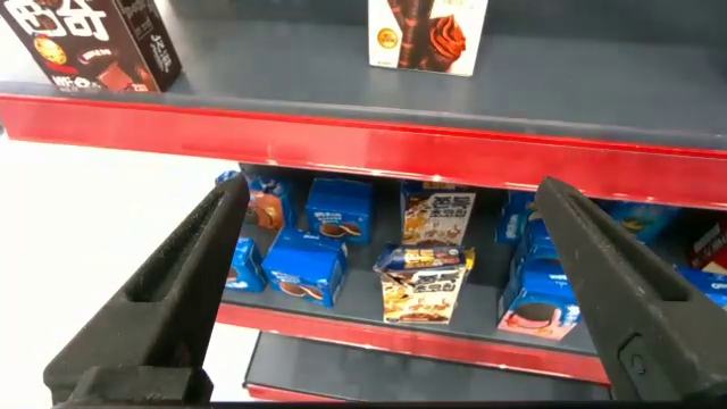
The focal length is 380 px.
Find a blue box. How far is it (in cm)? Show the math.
Location: (339, 208)
Edge pixels: (306, 207), (371, 213)
Size in the image = sqrt((371 - 306)^2 + (213 - 207)^2) = 65 px
True size: about 10.3 cm
Depth = focal length * true size / size in the image = 380 * 10.3 / 65 = 60.2 cm
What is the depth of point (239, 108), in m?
0.256
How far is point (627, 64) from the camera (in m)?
0.276
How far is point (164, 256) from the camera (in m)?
0.088
